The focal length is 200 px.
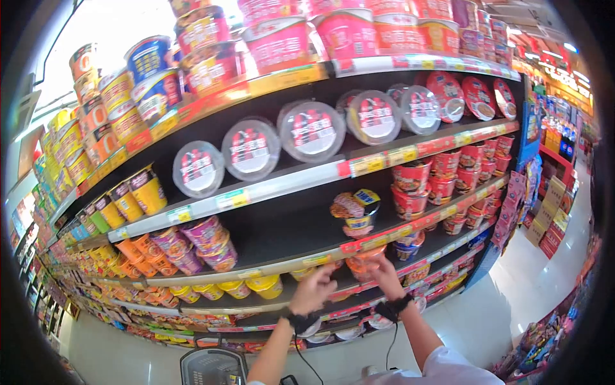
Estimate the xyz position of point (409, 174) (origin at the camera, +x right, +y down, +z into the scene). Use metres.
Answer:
(0.287, -0.040, 0.497)

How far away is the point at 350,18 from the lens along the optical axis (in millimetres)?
286

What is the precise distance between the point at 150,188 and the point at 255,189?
324 mm

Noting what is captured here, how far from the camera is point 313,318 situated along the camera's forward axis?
1.270 feet

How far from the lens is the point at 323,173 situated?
0.436 metres

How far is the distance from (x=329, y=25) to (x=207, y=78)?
267 millimetres

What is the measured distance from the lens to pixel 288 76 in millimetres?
317

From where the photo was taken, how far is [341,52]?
1.075 feet

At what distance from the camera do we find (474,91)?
488mm

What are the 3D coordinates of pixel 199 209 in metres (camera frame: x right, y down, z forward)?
(-0.265, 0.050, 0.433)

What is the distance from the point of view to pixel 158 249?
0.524 meters

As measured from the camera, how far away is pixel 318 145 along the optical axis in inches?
17.80

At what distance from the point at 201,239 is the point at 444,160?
0.778m

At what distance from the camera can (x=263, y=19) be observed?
25.6 cm

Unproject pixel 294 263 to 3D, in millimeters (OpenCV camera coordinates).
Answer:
(-39, 232, 581)
